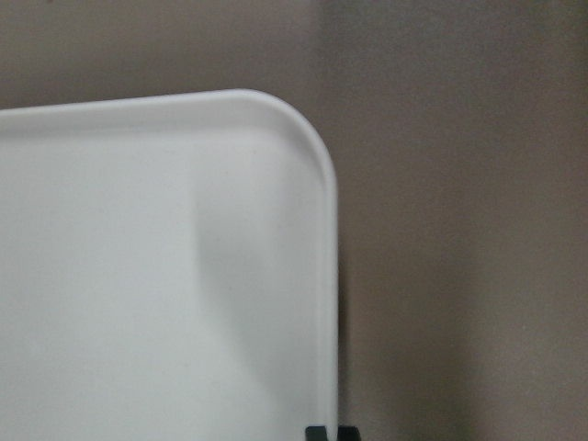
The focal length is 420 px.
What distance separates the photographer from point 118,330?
210 mm

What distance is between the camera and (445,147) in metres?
0.215

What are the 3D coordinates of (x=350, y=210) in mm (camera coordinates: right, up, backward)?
(30, 4, -230)

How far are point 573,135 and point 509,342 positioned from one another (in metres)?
0.107

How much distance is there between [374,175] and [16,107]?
23.2 centimetres

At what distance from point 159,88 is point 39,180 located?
0.269 feet

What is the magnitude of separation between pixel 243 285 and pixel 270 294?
0.014 meters

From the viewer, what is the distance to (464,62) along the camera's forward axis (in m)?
0.207

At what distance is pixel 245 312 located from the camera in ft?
0.655

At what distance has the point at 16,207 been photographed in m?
0.223

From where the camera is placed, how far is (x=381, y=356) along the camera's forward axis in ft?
0.778

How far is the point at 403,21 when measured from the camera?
21.1 cm

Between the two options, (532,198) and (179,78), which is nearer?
(532,198)

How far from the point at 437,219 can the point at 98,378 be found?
7.47 inches

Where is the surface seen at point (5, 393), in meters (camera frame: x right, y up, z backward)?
(-0.155, -0.093, -0.225)

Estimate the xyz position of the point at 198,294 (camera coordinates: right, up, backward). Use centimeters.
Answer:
(-4.6, -3.6, -20.4)

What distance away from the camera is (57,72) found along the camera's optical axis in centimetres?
26.2

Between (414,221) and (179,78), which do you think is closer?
(414,221)

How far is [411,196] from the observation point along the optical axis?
8.73 inches

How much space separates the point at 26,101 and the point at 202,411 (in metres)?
0.221
